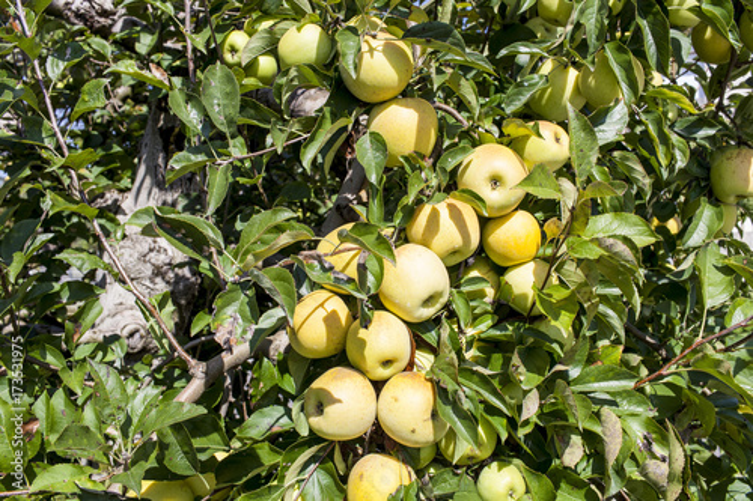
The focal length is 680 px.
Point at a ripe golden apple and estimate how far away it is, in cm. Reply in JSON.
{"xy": [414, 283], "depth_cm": 61.9}
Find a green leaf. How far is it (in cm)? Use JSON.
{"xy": [222, 98], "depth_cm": 71.5}
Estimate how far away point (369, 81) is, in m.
0.669
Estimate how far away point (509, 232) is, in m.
0.672
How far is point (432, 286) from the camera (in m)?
0.627
